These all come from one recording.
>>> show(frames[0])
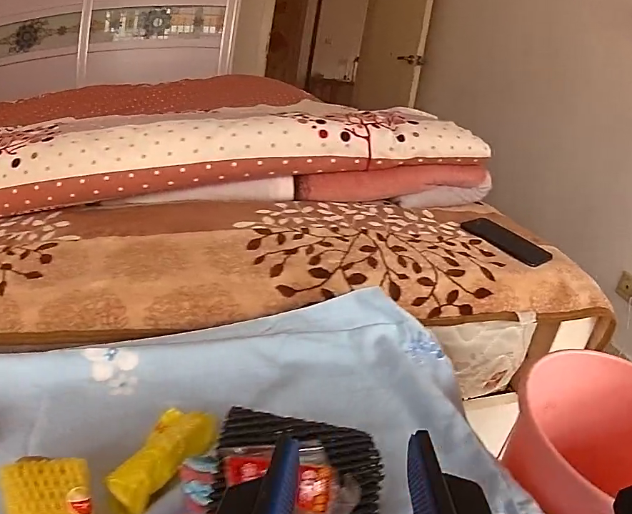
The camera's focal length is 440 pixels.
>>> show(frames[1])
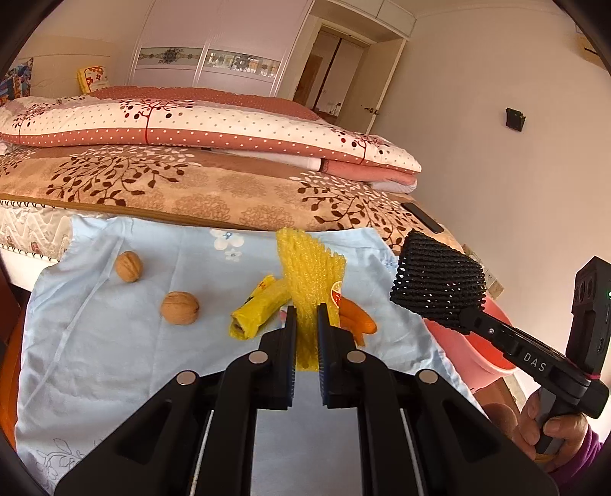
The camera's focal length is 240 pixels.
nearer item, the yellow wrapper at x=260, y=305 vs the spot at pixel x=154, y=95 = the yellow wrapper at x=260, y=305
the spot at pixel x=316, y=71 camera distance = 2.693 metres
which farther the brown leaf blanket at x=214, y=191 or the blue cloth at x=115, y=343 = the brown leaf blanket
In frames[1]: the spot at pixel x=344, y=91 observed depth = 2.956 metres
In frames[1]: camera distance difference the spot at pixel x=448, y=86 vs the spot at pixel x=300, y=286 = 1.206 metres
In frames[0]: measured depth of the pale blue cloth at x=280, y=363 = 0.369 metres
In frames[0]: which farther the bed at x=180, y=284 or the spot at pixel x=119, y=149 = the spot at pixel x=119, y=149
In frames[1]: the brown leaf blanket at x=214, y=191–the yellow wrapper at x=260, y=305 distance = 0.281 metres
